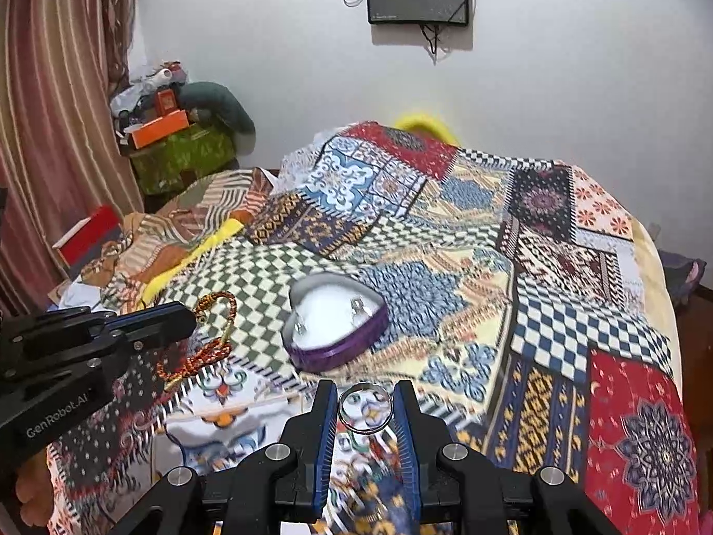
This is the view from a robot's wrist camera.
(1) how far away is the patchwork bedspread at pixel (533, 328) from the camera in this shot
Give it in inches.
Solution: Approx. 10.1 inches.
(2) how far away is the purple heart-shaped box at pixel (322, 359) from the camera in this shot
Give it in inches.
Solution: Approx. 11.0 inches.
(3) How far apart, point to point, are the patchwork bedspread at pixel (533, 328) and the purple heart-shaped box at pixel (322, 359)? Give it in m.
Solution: Approx. 0.190 metres.
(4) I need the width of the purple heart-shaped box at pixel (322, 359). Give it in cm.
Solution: Approx. 9.7 centimetres.
